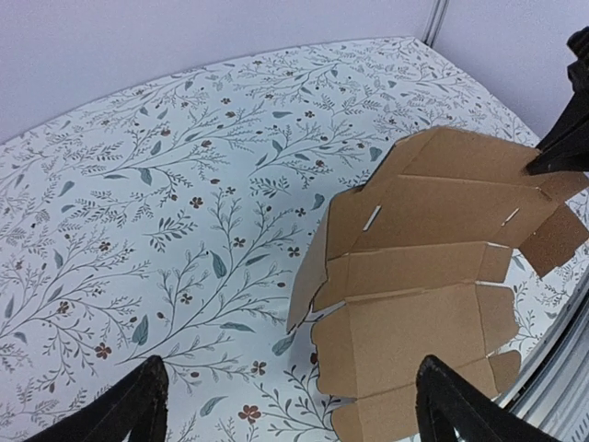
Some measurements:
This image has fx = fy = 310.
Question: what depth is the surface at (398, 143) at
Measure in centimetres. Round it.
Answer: 16 centimetres

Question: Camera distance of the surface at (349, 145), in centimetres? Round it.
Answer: 46 centimetres

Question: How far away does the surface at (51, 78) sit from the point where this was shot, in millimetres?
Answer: 409 millimetres

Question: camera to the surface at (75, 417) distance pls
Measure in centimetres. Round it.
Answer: 5 centimetres

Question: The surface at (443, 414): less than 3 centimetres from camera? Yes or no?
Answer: No

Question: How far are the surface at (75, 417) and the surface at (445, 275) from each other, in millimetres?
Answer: 323 millimetres

